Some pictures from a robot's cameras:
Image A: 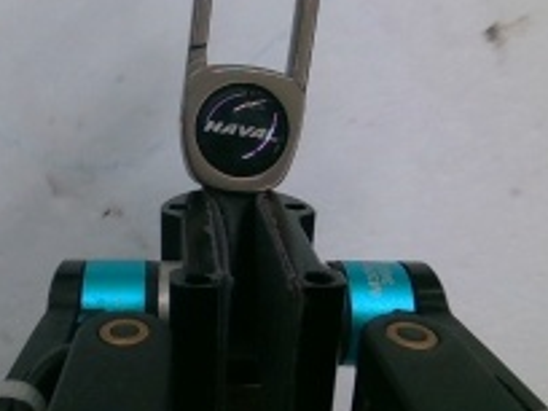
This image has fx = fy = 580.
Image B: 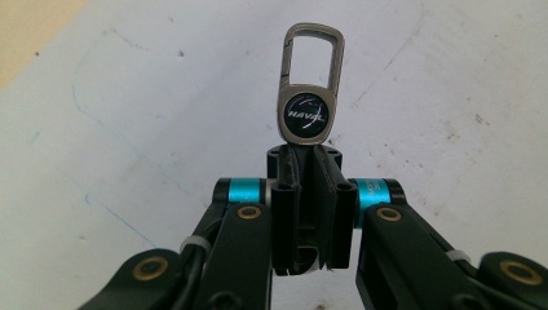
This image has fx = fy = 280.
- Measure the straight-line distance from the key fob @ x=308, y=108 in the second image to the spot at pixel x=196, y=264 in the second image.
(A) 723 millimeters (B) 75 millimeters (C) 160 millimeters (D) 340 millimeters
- B
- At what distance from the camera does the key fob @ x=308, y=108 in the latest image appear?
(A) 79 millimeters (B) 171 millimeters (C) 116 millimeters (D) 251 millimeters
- C
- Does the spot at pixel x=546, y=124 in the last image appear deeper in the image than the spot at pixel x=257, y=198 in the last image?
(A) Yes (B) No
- A
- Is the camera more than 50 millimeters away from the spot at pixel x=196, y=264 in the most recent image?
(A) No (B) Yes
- B
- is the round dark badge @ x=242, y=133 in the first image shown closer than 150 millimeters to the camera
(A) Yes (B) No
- A
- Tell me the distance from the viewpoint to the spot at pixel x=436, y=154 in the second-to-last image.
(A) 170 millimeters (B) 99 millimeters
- A
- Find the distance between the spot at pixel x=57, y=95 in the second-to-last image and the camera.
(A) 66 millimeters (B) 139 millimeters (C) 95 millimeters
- B
